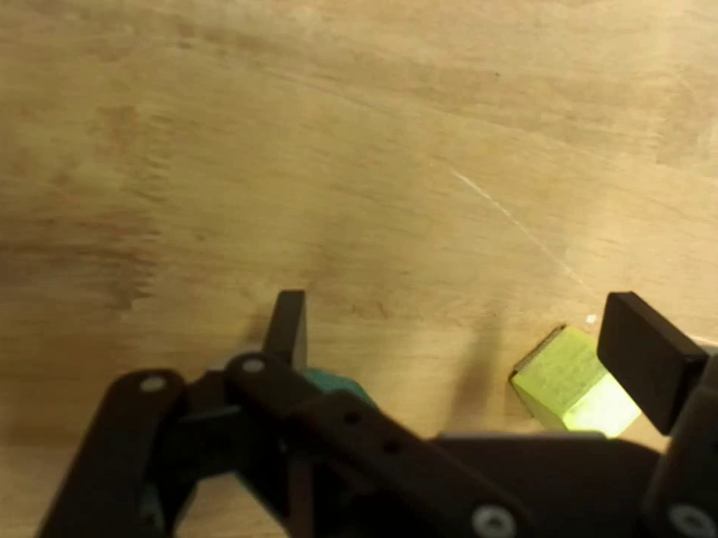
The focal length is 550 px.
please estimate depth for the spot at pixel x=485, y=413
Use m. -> The range from the camera to the spot at pixel x=485, y=413 is 0.218 m.
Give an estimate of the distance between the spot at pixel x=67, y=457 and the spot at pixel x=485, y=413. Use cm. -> The distance of the spot at pixel x=67, y=457 from the spot at pixel x=485, y=413 is about 14.8 cm.
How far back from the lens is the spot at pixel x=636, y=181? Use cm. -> The spot at pixel x=636, y=181 has a depth from the camera of 21.8 cm.
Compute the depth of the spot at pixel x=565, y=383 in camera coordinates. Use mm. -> Measured from the camera, the spot at pixel x=565, y=383 is 202 mm away.
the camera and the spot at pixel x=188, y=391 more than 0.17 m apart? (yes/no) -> No
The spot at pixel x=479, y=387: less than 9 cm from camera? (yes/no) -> No
